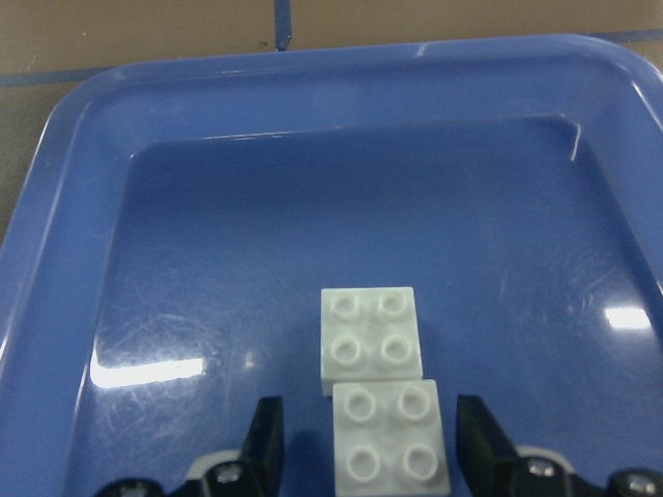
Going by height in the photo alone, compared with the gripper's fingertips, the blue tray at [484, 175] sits higher.
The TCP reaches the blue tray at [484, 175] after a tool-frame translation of 6 centimetres right, 8 centimetres up and 7 centimetres forward.
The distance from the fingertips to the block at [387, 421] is 2 centimetres.
